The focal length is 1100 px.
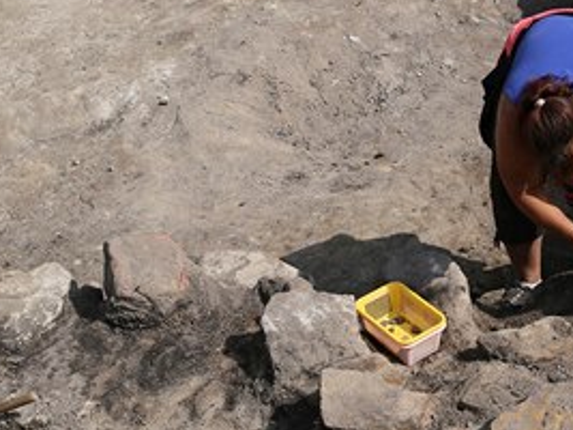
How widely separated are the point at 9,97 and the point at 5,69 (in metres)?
0.29

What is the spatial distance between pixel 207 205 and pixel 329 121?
102cm

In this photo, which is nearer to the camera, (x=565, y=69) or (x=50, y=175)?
(x=565, y=69)

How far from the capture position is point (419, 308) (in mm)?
3935

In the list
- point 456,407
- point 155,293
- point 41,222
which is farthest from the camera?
point 41,222

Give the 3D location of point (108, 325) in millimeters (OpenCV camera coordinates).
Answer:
(-643, 404, 4158)

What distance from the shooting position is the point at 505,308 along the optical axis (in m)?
4.14

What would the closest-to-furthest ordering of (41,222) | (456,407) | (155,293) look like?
(456,407), (155,293), (41,222)

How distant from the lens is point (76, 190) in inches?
219

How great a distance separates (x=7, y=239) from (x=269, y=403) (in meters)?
2.19

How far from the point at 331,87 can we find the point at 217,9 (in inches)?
38.0

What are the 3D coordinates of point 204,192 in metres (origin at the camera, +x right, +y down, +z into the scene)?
(-0.39, -0.11, 5.40)

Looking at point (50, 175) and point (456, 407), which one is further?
point (50, 175)

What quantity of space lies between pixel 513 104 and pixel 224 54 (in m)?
3.02

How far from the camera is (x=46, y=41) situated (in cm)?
660

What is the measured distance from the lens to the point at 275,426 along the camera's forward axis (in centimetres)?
360

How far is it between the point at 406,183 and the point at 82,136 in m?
1.77

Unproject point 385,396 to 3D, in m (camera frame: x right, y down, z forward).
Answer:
(0.30, 0.56, 3.38)

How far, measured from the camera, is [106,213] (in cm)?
536

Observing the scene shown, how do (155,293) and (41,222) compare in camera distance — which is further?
(41,222)

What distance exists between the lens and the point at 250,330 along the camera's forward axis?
404 cm

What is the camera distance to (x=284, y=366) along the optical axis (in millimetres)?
3634

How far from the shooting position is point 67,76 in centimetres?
630
